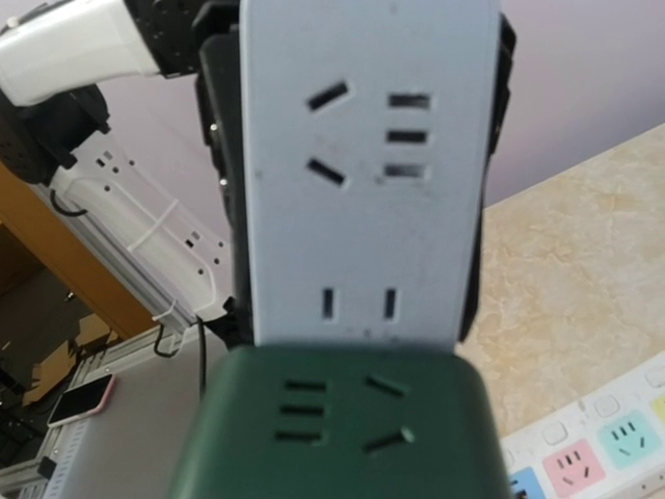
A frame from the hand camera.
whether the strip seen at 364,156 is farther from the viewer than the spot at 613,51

No

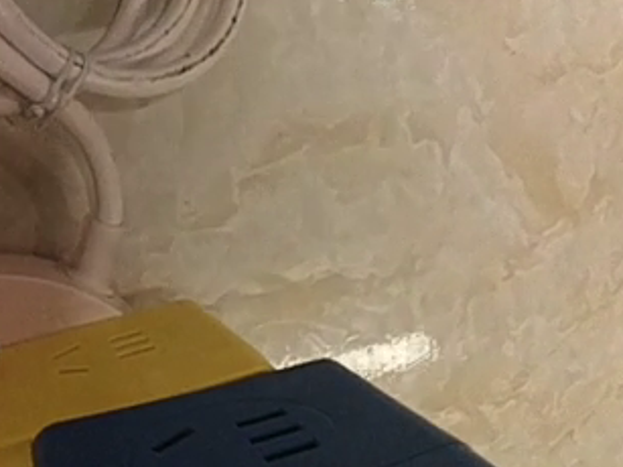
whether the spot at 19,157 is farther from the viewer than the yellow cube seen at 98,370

Yes

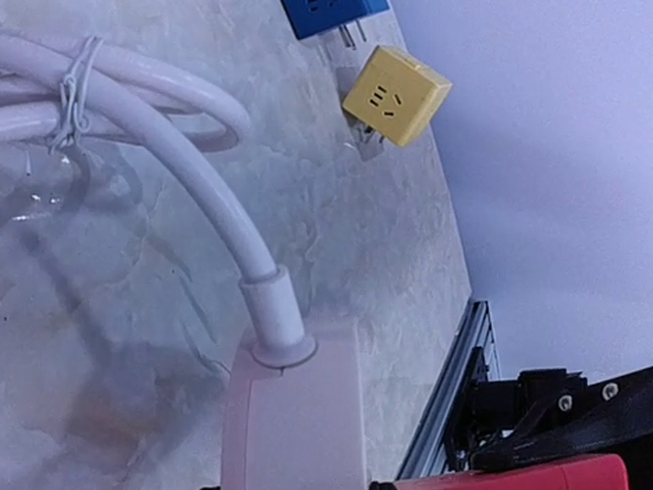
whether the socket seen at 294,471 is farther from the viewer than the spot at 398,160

No

